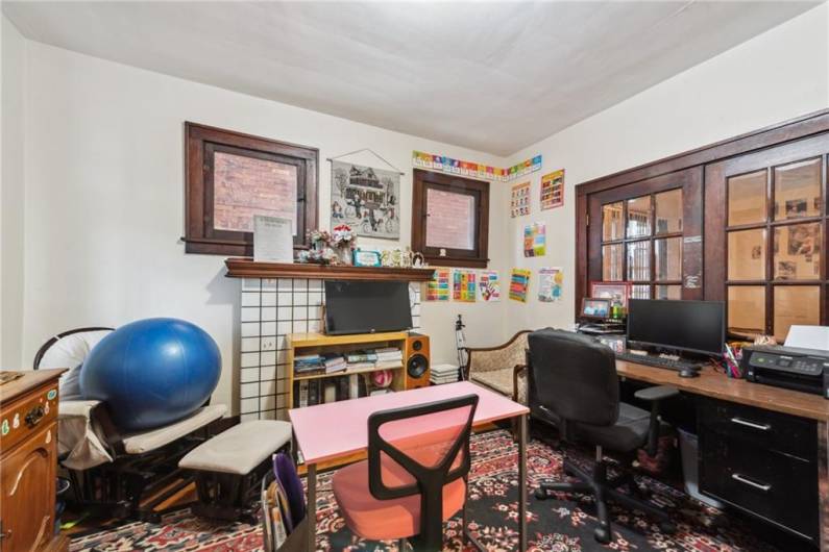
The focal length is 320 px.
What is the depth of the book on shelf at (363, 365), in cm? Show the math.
Edge pixels: (347, 366), (375, 365)
Real size ≈ 23.7 cm
Size in pixels = sqrt((375 - 347)^2 + (366 - 365)^2) = 28 px
Distance = focal length * real size / size in pixels = 320 * 23.7 / 28 = 270.9 cm
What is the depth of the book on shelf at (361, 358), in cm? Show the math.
Edge pixels: (346, 358), (377, 356)
Real size ≈ 26.0 cm
Size in pixels = sqrt((377 - 346)^2 + (358 - 356)^2) = 31 px
Distance = focal length * real size / size in pixels = 320 * 26.0 / 31 = 268.4 cm
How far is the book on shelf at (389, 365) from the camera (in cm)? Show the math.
Edge pixels: (375, 365), (402, 363)
Real size ≈ 23.5 cm
Size in pixels = sqrt((402 - 375)^2 + (365 - 363)^2) = 27 px
Distance = focal length * real size / size in pixels = 320 * 23.5 / 27 = 278.5 cm
